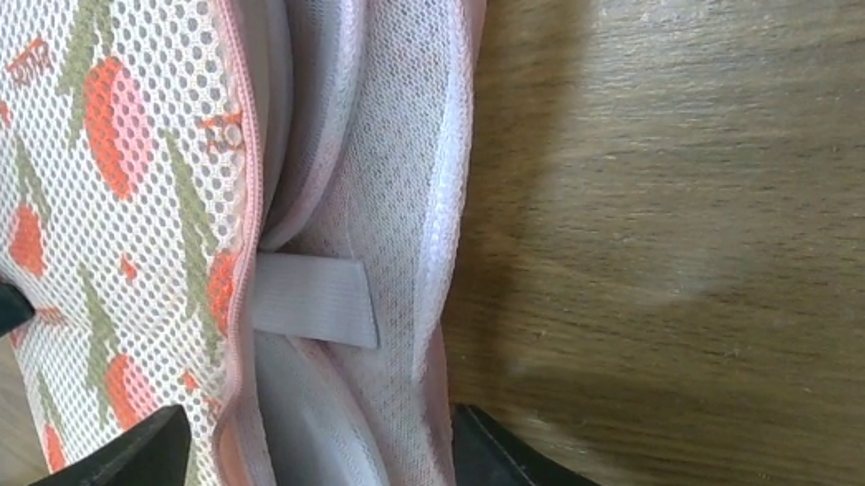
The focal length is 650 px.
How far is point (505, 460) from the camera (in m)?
0.106
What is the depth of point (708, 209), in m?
0.115
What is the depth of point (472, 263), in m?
0.152
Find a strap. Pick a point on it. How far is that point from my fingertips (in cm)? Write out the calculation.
Where the fingertips would meet: at (317, 421), depth: about 14.9 cm
Strap: at (311, 298), depth: about 15.3 cm
Ahead = object depth - fingertip depth = 15.3 - 14.9 = 0.4 cm
Right of the fingertips: about -0.1 cm
Down from the fingertips: about -2.8 cm
Total distance = sqrt(ahead^2 + right^2 + down^2) = sqrt(0.4^2 + (-0.1)^2 + (-2.8)^2) = 2.8 cm
